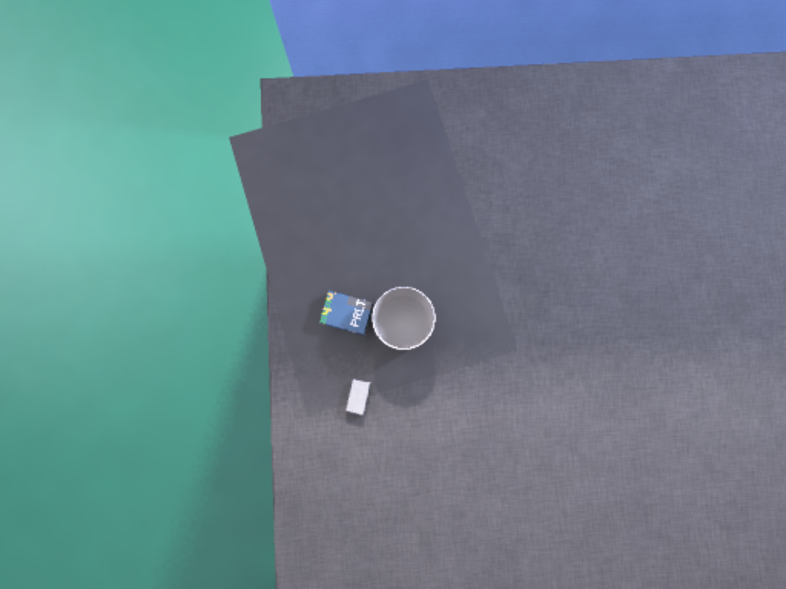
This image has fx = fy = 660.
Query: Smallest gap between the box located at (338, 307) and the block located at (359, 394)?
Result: 0.052 meters.
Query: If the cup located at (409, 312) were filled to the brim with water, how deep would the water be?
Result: 0.051 meters.
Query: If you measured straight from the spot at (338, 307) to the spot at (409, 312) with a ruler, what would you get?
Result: 0.083 meters.
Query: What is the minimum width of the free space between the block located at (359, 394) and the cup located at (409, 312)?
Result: 0.048 meters.
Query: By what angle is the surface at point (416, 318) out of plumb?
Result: 90°.
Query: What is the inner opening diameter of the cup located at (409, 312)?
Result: 0.067 meters.
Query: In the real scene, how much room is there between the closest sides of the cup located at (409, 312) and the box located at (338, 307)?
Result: 0.006 meters.
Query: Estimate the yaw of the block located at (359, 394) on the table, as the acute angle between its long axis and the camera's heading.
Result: 12°.
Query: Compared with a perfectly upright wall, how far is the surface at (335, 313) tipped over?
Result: 90°.
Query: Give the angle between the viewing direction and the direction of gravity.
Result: 8°.
